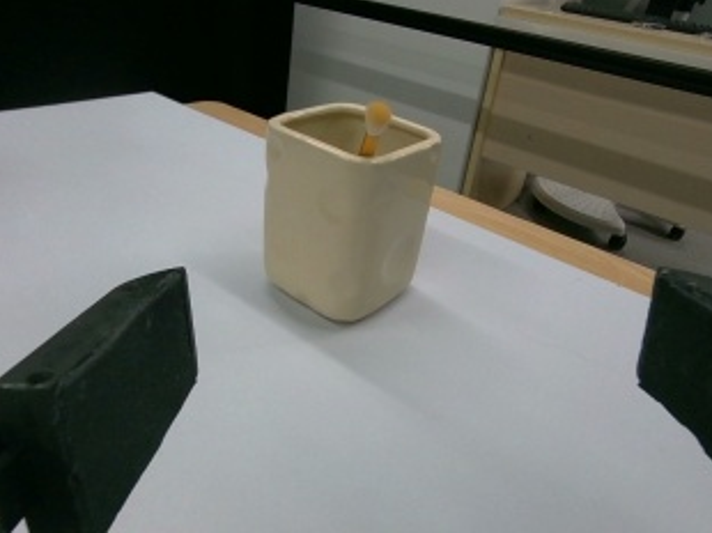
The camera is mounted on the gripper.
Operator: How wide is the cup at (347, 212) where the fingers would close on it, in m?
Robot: Approximately 0.093 metres.
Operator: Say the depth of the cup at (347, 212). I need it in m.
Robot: Approximately 0.253 metres.
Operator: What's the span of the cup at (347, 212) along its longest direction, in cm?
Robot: Approximately 13.7 centimetres.
